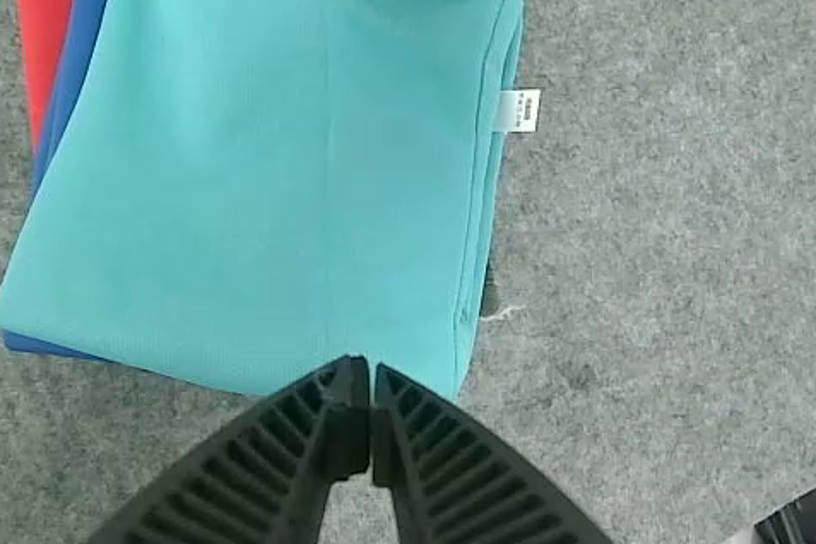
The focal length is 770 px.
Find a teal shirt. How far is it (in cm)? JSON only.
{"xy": [284, 117], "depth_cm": 24.0}
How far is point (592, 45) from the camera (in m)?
0.36
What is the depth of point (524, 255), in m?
0.34
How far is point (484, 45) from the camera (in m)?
0.24
